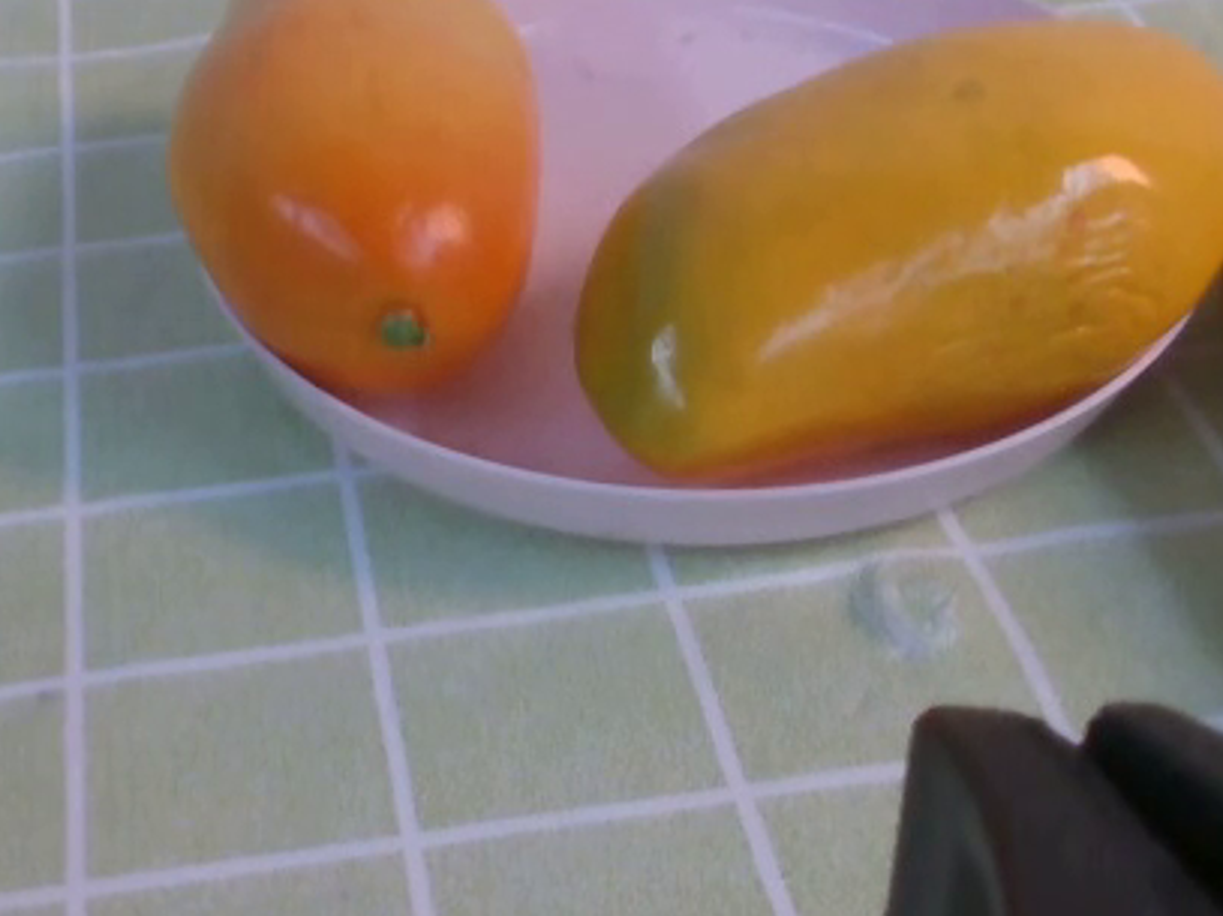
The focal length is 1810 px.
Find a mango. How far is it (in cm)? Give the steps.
Position in the image: (927, 241)
Opposite edges: (866, 55), (961, 436)
Apparent size = sqrt((961 - 866)**2 + (436 - 55)**2) = 393 px
Physical size ~ 6.4 cm
Distance = focal length * physical size / apparent size = 1810 * 6.4 / 393 = 29.5 cm
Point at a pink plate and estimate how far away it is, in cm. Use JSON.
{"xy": [659, 31], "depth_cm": 40.5}
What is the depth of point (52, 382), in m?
0.341
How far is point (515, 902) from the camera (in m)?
0.249
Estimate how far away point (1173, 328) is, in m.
0.282
